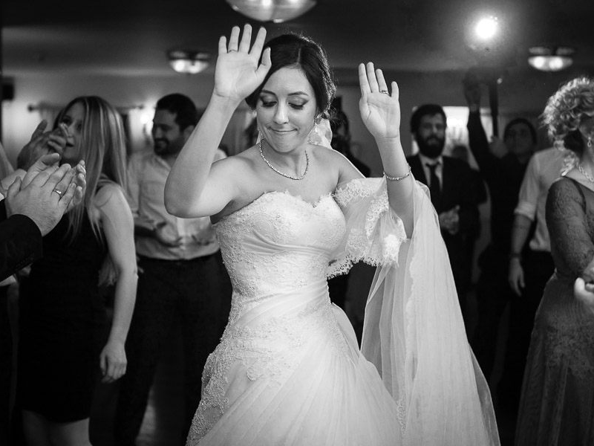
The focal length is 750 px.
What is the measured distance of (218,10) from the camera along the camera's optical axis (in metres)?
4.29

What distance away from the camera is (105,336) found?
2.63 metres

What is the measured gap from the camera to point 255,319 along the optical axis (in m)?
2.04

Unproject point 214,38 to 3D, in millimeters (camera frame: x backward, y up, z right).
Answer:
(-4426, 1088, -488)

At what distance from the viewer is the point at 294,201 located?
6.76 feet

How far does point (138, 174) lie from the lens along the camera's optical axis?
3680 mm

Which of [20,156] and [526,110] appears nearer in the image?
[20,156]

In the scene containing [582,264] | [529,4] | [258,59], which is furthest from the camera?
[529,4]

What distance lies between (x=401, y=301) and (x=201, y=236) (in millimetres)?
1527

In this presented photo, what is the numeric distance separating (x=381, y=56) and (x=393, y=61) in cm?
8

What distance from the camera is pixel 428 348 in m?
2.15

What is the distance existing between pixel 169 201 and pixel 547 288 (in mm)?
1597

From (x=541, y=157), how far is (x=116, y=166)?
228 cm

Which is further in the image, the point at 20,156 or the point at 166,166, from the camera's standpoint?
the point at 166,166

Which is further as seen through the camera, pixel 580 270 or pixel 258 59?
pixel 580 270

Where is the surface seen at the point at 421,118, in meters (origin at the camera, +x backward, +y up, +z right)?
(-3.99, 0.56, 0.66)

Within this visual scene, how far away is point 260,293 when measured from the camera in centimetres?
205

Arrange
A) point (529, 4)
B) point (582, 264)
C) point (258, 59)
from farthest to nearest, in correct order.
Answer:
point (529, 4), point (582, 264), point (258, 59)

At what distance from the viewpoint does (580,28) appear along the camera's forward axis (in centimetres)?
404

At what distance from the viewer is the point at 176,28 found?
4412mm

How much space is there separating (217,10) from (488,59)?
5.07 feet

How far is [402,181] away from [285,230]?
38 cm

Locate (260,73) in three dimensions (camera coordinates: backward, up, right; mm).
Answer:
(-1813, 362, -87)
